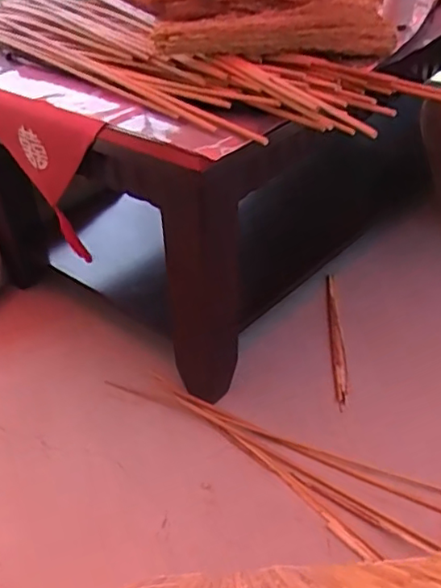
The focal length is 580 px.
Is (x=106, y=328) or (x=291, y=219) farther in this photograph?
(x=291, y=219)

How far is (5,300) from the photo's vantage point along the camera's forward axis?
129.4cm

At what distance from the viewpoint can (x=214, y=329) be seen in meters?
1.04

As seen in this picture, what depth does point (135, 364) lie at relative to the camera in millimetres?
1127

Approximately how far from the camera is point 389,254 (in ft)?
4.63

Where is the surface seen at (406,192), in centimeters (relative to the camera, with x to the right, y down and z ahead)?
(46.8, -25.1, 156.9)

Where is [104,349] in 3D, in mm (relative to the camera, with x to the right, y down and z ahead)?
(-236, 113, 1161)

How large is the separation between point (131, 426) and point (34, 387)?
0.793 ft

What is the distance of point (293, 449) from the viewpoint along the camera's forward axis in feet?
3.26

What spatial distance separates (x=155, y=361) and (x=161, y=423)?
5.63 inches

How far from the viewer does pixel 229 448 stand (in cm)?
98.0

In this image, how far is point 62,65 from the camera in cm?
104.4

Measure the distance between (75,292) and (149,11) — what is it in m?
0.56

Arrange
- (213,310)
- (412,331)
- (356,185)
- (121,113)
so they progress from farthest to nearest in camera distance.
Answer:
1. (356,185)
2. (412,331)
3. (213,310)
4. (121,113)

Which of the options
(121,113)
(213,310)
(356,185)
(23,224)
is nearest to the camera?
(121,113)

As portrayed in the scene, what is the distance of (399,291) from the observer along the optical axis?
1283 millimetres

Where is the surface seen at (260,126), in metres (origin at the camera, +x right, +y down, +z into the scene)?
(0.052, -0.222, 0.822)

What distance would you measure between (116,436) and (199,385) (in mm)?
181

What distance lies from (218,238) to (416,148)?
2.627ft

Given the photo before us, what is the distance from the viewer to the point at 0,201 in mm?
1300

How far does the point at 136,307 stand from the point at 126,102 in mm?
434

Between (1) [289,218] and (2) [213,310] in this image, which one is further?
(1) [289,218]

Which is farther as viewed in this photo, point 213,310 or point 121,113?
point 213,310
